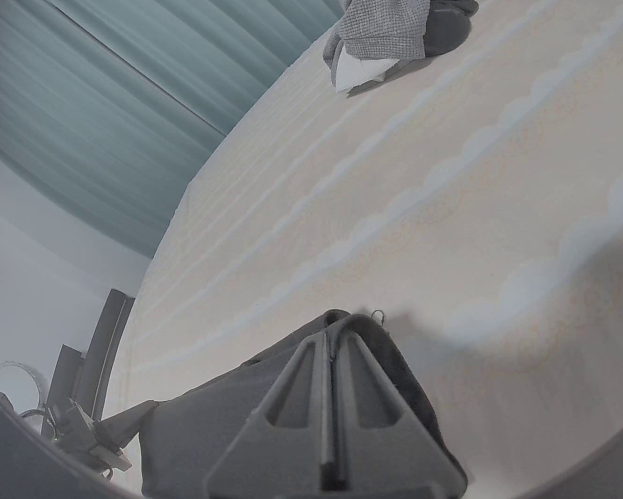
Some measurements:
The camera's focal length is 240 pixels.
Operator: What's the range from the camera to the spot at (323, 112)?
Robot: It's 11.5 in away.
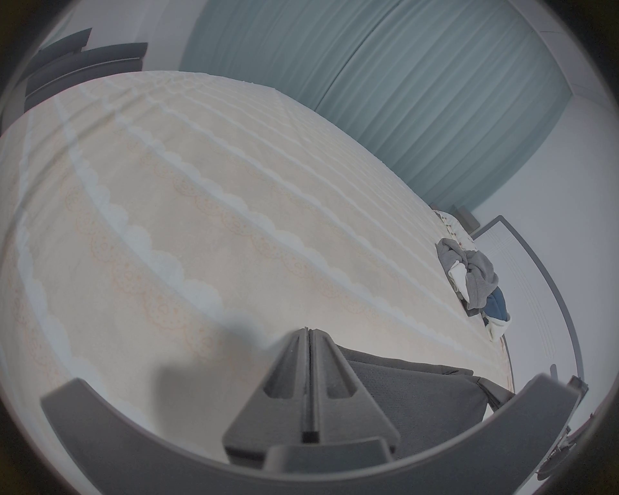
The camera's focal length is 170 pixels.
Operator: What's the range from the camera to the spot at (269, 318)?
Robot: It's 3.8 in away.
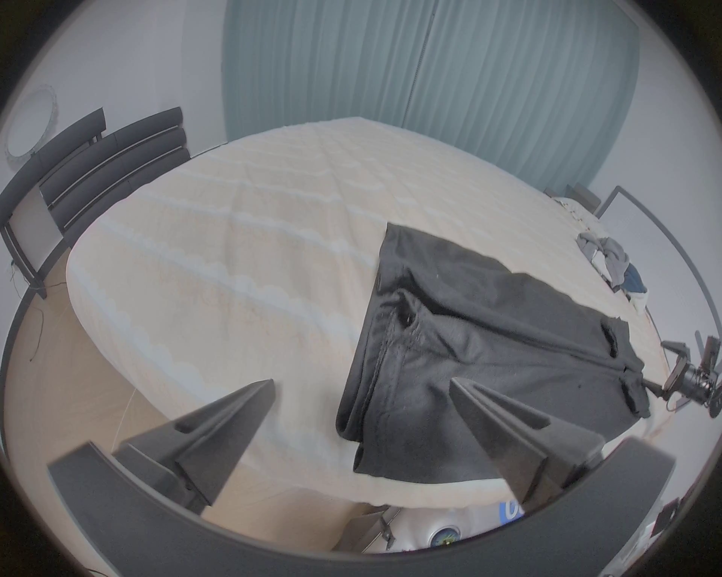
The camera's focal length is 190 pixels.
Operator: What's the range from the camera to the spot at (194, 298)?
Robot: It's 4.6 in away.
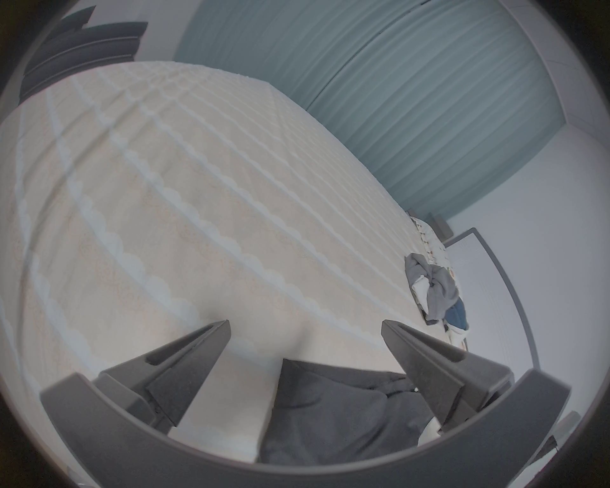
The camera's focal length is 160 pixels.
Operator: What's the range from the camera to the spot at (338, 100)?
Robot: It's 39.1 in away.
